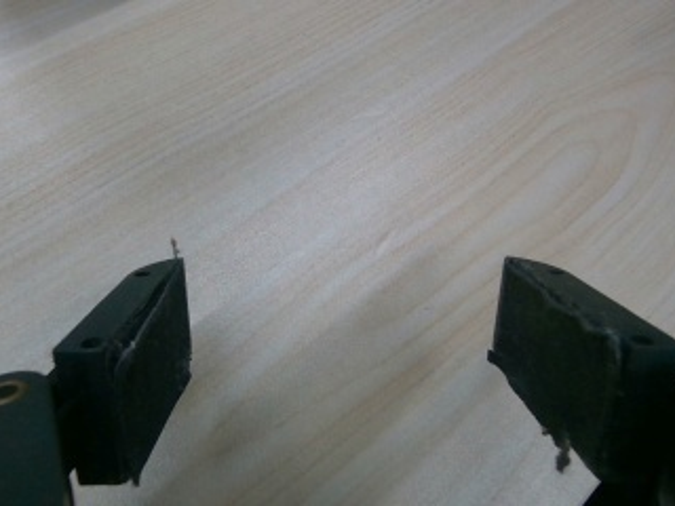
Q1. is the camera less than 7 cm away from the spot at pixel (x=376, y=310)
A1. no

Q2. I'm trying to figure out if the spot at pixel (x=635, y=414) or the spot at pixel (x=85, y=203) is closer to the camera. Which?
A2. spot at pixel (x=635, y=414)

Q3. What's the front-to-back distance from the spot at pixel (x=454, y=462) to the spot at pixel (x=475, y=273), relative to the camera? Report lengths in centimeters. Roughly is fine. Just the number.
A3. 2

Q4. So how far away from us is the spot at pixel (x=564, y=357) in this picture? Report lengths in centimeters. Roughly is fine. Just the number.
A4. 8

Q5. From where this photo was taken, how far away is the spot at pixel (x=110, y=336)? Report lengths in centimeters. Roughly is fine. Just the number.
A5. 6

